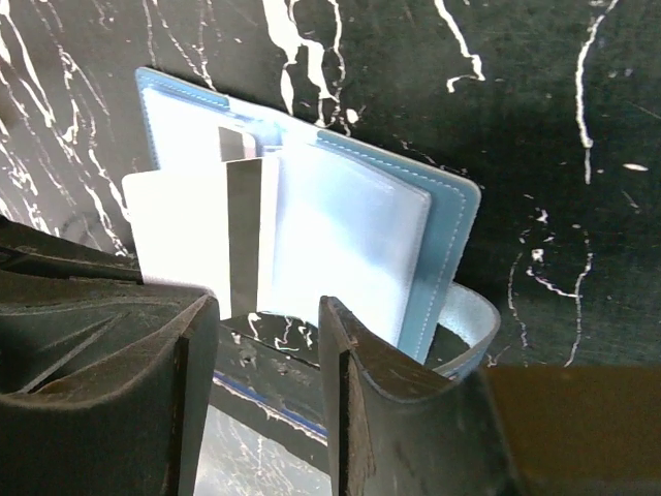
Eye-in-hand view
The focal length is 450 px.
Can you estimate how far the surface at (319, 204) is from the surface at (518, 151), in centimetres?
7cm
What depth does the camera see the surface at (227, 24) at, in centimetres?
16cm
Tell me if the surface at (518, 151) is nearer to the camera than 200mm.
yep
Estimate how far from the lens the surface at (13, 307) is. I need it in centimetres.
13cm
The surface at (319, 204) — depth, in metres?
0.17m
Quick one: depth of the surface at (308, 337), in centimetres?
24cm
